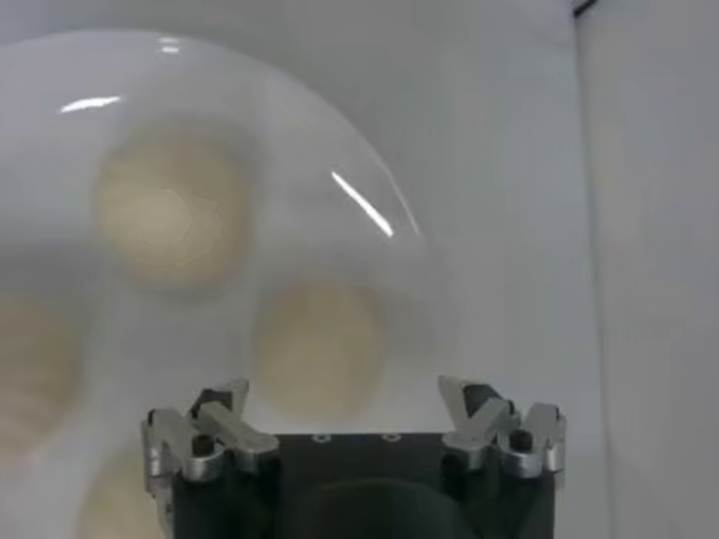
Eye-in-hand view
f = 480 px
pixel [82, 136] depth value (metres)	0.235
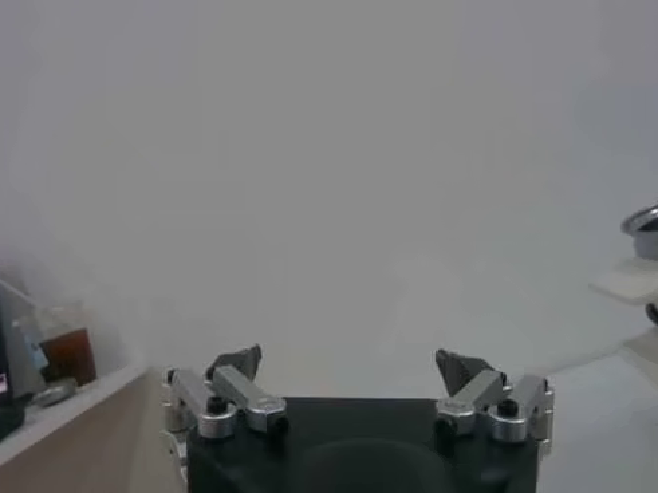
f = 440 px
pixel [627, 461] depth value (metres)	0.414
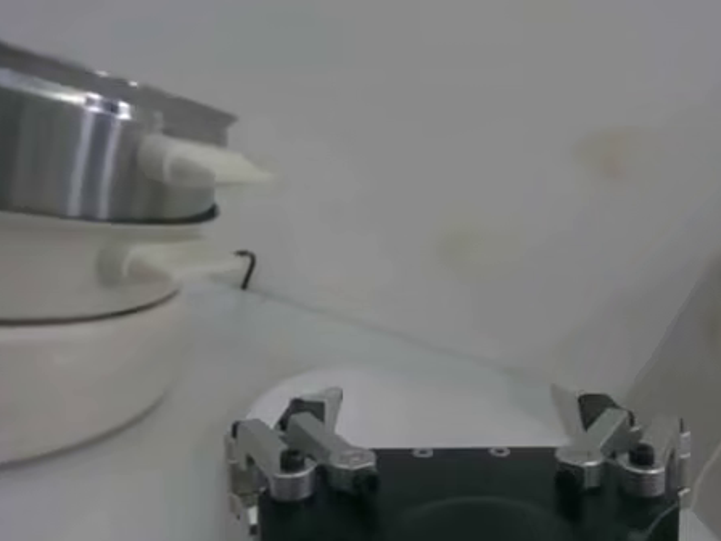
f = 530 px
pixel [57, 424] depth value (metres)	0.323
